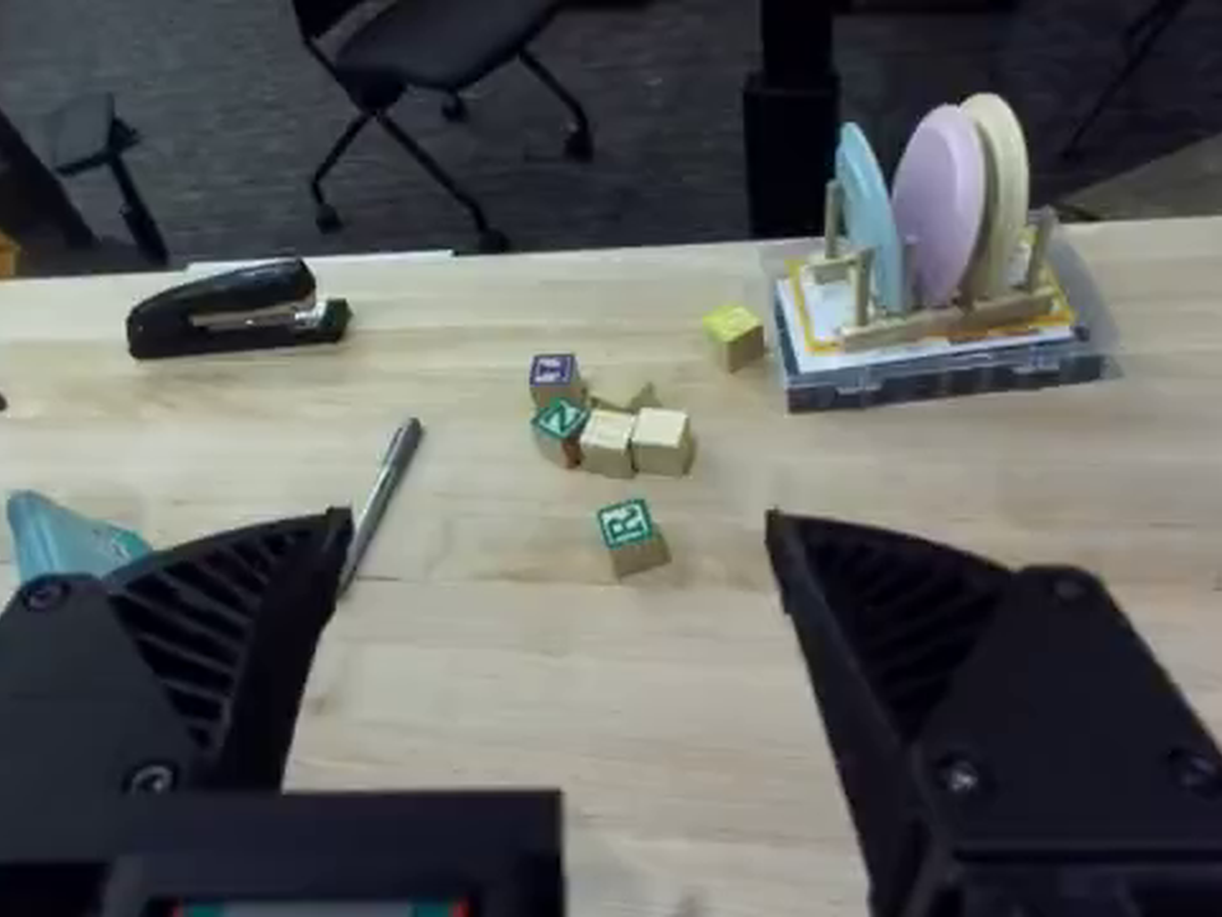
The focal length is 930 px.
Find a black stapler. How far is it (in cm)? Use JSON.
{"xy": [248, 309], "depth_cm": 73.0}
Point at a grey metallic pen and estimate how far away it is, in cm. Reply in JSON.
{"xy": [406, 436], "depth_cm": 64.0}
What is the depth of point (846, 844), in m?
0.43
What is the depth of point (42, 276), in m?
1.59
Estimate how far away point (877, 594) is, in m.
0.15
